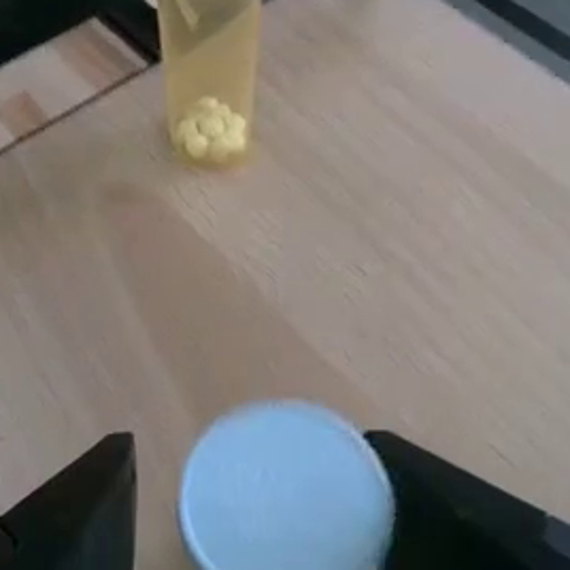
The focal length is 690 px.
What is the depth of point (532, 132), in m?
0.191
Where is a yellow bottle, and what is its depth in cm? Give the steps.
Pixel: (220, 77)
Endpoints: (162, 61), (256, 61)
Apparent size = 256 - 162 = 94 px
Actual size ≈ 2.2 cm
Distance from the camera = focal length * actual size / apparent size = 690 * 2.2 / 94 = 16.1 cm
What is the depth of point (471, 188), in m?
0.182
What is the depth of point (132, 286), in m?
0.171
